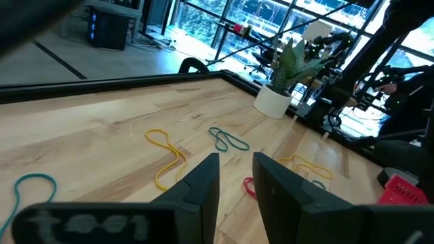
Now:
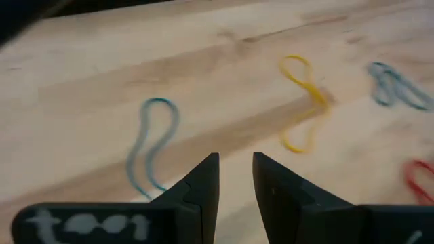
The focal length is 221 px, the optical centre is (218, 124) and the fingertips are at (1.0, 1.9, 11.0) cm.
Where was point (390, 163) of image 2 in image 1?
[233, 182]
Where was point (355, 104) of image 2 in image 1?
[204, 153]
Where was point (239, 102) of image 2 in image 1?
[116, 165]
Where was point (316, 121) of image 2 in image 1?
[180, 168]
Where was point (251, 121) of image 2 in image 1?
[129, 177]
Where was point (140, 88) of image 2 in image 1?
[12, 169]
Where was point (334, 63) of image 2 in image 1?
[185, 131]
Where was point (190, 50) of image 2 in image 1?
[64, 134]
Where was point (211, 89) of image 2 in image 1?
[88, 160]
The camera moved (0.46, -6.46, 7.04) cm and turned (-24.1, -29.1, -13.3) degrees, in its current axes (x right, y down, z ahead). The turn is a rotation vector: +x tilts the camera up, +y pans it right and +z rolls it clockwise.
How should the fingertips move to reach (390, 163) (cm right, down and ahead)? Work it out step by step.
In image 1: (233, 182)
Lens distortion: small
With the camera's turn undone = (233, 182) rotated by (24.1, 29.1, 13.3) degrees = (354, 105)
Disparity in y = 105 - 163 = -58 px
Pixels from centre = 105 - 124 = -19 px
Depth = (focal length * move down - pixels from centre * move ahead) / disparity = (221 * (-6.46) - (-19) * 7.04) / (-58) = (-1427.66 - (-133.76)) / (-58) = -1293.9 / (-58) = 22.3 cm
Right of the camera ≈ 17.6 cm
Down from the camera ≈ 4.0 cm
Offset = (right, down, depth) - fingertips = (17.6, 4.0, 22.3) - (1.0, 1.9, 11.0) = (16.6, 2.1, 11.3) cm
Is that point where the fingertips would close? no
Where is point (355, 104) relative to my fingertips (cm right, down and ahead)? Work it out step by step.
In image 1: (204, 153)
Lens distortion: small
With the camera's turn undone = (204, 153) rotated by (24.1, 29.1, 13.3) degrees = (330, 65)
Disparity in y = 65 - 104 = -39 px
Pixels from centre = 65 - 124 = -59 px
Depth = (focal length * move down - pixels from centre * move ahead) / disparity = (221 * (-6.46) - (-59) * 7.04) / (-39) = (-1427.66 - (-415.36)) / (-39) = -1012.3 / (-39) = 26.0 cm
Right of the camera ≈ 16.4 cm
Down from the camera ≈ -2.4 cm
Offset = (right, down, depth) - fingertips = (16.4, -2.4, 26.0) - (1.0, 1.9, 11.0) = (15.4, -4.3, 15.0) cm
Is that point where the fingertips would close? no
